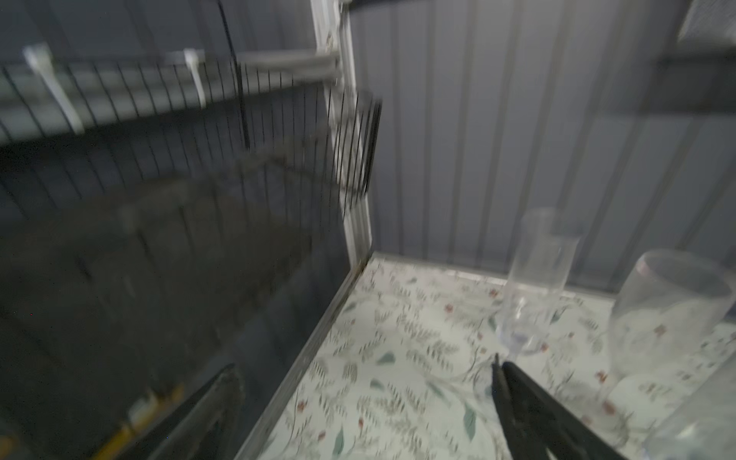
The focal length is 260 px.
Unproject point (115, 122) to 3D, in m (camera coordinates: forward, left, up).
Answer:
(0.183, 0.180, 0.071)

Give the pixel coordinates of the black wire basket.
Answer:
(279, 131)

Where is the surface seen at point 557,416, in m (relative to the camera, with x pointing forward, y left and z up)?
(0.067, -0.049, -0.045)

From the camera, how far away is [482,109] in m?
0.410

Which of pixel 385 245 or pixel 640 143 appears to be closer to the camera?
pixel 640 143

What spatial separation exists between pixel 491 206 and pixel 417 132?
7.45 inches

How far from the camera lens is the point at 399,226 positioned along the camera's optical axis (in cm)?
58.6

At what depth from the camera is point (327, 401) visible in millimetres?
356

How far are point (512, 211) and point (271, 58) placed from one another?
44.4 cm

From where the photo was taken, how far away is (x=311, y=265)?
18.49 inches

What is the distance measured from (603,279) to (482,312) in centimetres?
23.9

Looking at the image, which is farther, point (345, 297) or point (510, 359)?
point (345, 297)

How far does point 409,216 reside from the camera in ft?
1.843

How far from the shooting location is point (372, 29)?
1.355 feet

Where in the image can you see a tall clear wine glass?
[673, 318]

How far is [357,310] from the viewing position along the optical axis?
479 mm

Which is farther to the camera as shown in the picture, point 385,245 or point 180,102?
point 385,245

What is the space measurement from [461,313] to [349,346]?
19.9 cm

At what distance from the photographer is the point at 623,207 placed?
1.322 ft
